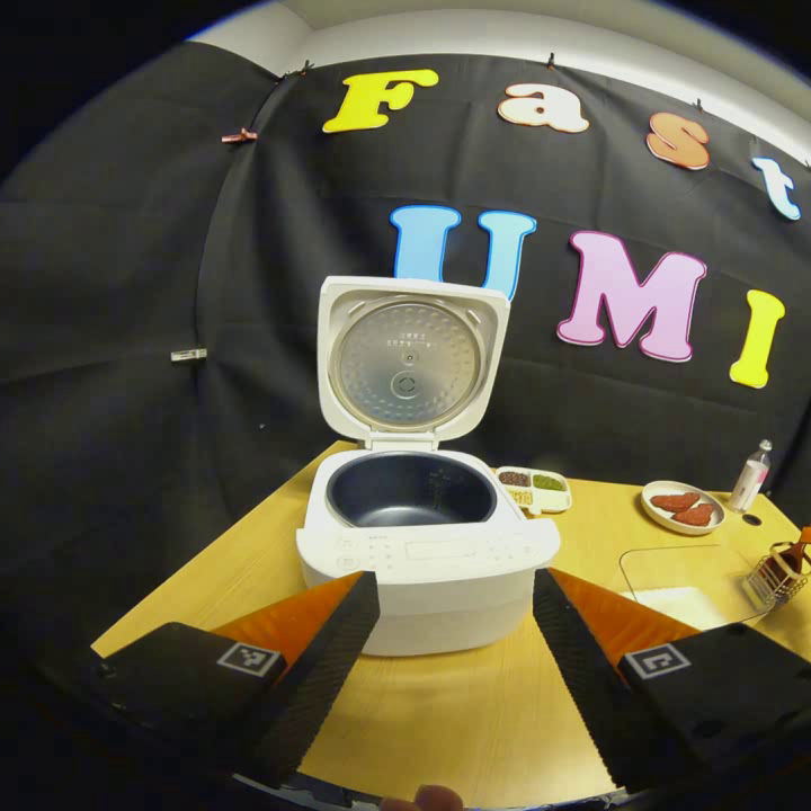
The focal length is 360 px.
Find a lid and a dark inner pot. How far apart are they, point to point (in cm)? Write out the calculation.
Lid: at (408, 330), depth ≈ 41.9 cm
Dark inner pot: at (402, 488), depth ≈ 51.1 cm
Difference across the image ≈ 23.7 cm
Depth difference = 51.1 − 41.9 = 9.2 cm
Total distance = √(difference across the image² + depth difference²) = √(23.7² + 9.2²) = 25.4 cm
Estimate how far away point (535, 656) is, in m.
0.30
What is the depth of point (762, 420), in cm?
75.6
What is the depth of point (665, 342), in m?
0.73
